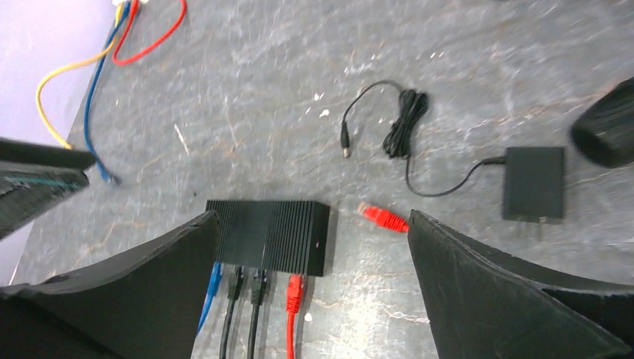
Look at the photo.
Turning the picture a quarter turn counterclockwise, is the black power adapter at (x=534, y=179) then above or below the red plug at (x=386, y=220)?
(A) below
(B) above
B
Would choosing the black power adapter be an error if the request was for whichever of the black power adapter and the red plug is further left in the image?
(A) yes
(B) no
A
